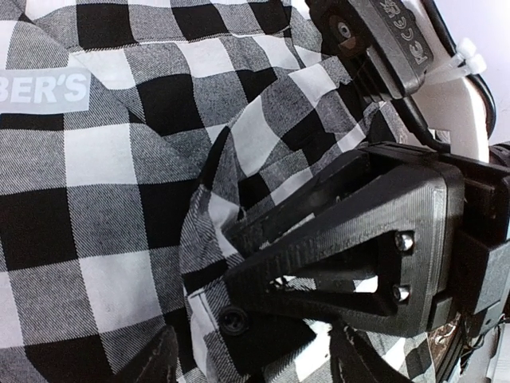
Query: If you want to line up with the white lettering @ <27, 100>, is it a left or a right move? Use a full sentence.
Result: From the hand's current position, the white lettering @ <27, 100> is to the left.
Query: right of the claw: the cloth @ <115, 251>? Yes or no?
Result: no
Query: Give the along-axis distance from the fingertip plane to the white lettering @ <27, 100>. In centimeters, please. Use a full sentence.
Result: The approach-axis offset between the TCP and the white lettering @ <27, 100> is 5.4 centimeters.
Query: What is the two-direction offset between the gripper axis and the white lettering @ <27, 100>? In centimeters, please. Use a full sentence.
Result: Aligning the claw with the white lettering @ <27, 100> in the tool frame takes 12.0 centimeters left and 8.8 centimeters up.
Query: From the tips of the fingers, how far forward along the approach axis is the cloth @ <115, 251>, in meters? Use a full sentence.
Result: To be level with the cloth @ <115, 251>, the gripper must still advance 0.035 meters.
